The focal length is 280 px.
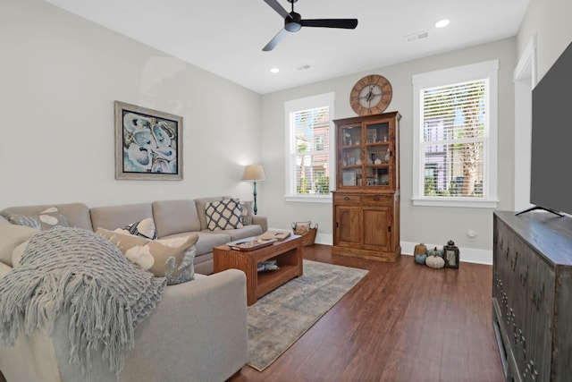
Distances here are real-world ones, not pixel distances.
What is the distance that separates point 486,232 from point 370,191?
1528mm

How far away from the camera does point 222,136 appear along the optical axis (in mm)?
4676

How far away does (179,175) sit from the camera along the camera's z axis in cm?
398

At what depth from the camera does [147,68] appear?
141 inches

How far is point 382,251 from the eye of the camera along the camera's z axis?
12.7ft

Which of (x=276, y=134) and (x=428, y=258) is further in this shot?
(x=276, y=134)

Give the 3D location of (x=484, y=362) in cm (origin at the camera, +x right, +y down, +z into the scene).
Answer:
(119, 103, 168)

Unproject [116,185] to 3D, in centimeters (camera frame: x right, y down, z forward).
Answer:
(-199, -6, 330)

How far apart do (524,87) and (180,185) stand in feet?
14.8

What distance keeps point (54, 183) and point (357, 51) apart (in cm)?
381

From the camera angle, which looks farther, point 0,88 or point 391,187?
point 391,187

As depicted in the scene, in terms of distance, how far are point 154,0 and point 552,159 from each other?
3326 millimetres

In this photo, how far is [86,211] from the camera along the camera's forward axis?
9.36 feet

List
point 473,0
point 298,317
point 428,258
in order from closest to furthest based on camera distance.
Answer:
point 298,317
point 473,0
point 428,258

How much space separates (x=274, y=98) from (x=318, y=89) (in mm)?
924

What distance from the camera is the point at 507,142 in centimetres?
346

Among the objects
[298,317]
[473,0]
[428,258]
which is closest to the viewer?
[298,317]

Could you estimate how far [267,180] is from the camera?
18.0ft

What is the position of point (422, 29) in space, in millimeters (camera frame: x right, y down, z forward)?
(1553, -1843, 3205)

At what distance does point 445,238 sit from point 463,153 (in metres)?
1.17

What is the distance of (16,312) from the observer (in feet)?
3.06

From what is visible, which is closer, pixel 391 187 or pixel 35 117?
pixel 35 117

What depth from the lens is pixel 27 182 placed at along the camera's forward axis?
260 centimetres
